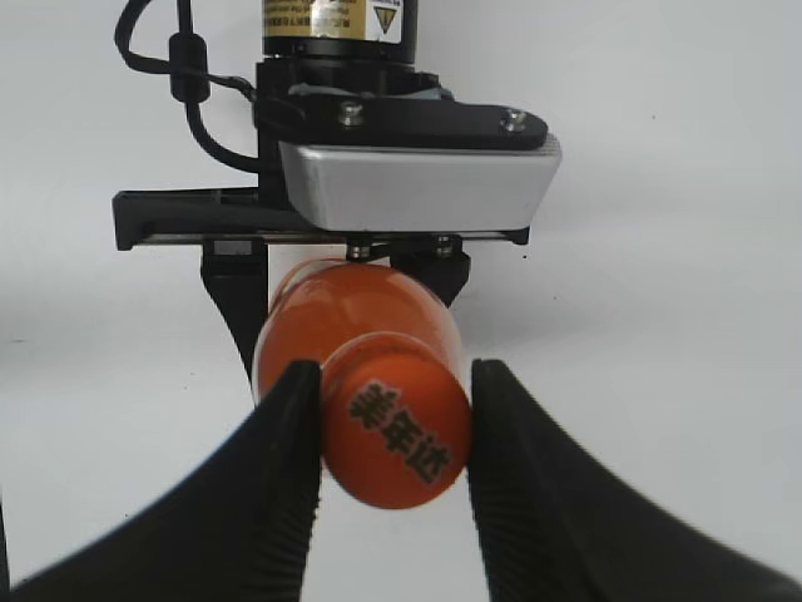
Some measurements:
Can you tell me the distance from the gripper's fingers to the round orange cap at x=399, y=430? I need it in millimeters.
The gap is 12 millimeters.
